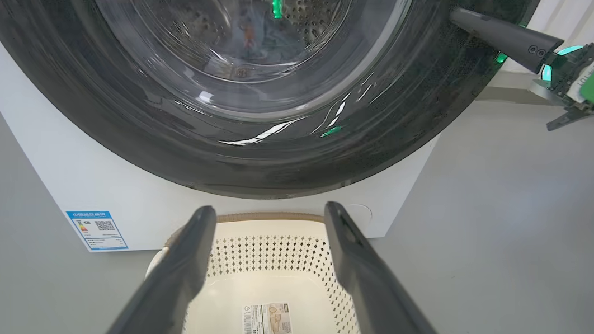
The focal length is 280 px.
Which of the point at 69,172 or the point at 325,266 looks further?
the point at 325,266

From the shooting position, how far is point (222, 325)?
1.399ft

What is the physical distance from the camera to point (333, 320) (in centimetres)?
44.2

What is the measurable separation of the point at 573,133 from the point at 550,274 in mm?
801

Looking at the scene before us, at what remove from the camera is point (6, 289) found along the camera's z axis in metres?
0.416

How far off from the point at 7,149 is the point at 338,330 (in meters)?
0.914

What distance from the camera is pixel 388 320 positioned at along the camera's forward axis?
63mm

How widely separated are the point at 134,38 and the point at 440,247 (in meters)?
0.639

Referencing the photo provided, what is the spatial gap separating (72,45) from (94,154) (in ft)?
0.481

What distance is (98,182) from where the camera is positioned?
1.192 ft

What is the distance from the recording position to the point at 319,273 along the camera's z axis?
0.492m

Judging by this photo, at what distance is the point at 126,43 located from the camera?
0.880 ft

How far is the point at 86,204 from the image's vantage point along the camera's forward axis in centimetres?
38.9

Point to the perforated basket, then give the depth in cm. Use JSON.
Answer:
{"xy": [256, 253], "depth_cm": 47.9}

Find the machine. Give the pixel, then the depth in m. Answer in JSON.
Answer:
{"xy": [88, 192], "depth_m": 0.372}

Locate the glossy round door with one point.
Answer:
(279, 157)

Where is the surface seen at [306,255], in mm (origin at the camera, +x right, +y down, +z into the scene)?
(15, 158, 491)

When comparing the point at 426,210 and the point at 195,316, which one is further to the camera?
the point at 426,210

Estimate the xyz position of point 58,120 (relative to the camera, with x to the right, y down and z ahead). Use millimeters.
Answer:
(-276, -54, 291)

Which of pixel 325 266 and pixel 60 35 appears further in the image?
pixel 325 266
